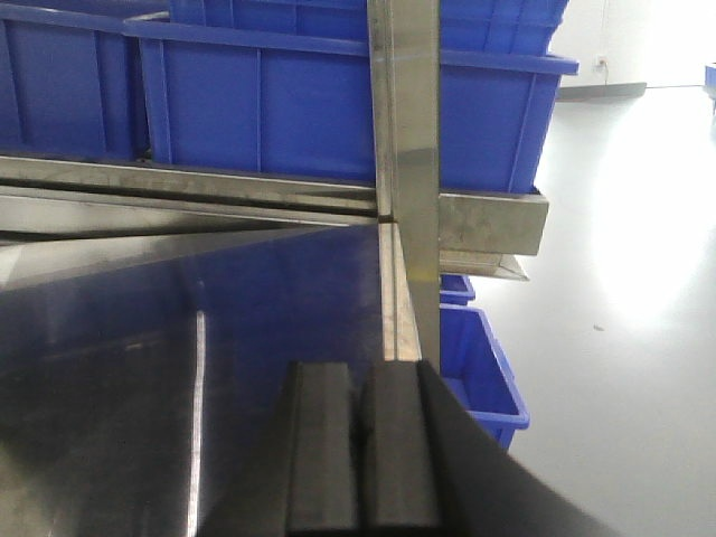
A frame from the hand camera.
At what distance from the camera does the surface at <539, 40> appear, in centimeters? Roughly 58.2 cm.
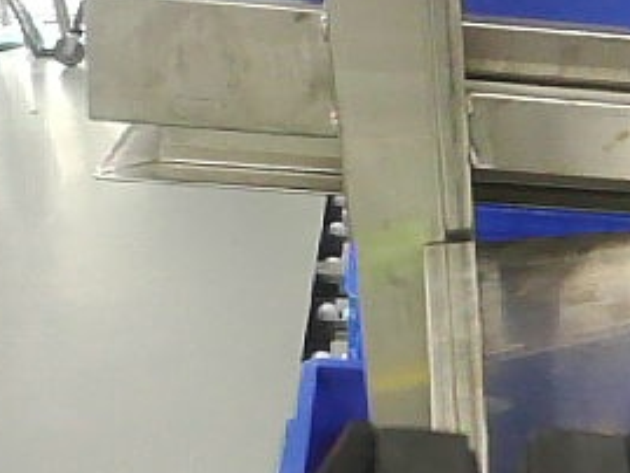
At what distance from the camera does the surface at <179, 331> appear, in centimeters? Roughly 207.4 cm.
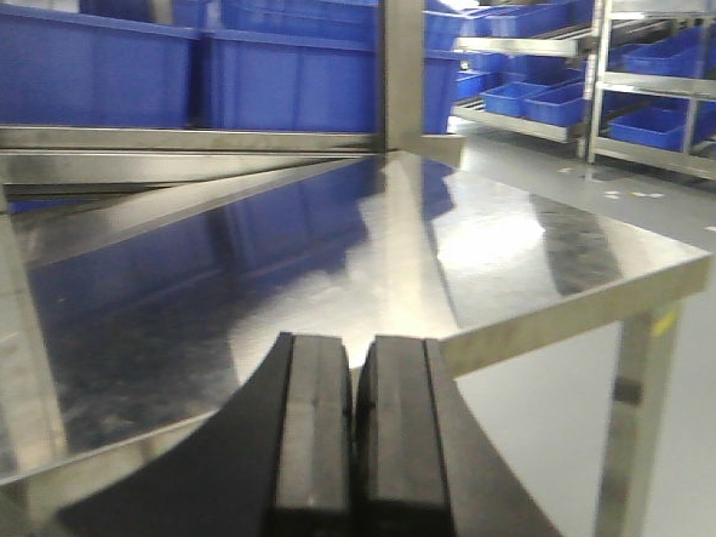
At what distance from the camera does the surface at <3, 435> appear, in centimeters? Roughly 32.2 cm.
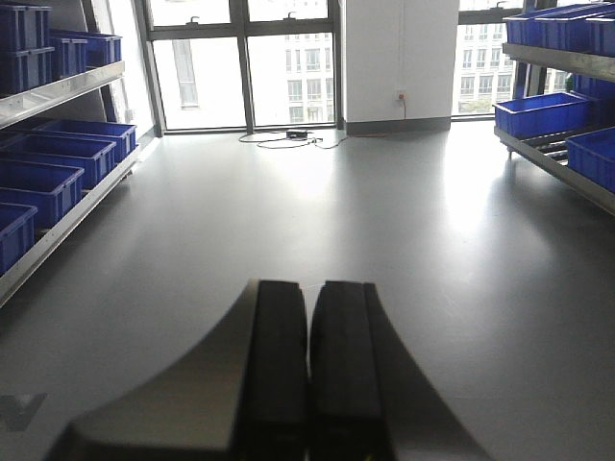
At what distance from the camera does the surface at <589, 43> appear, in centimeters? Roughly 226.6 cm.
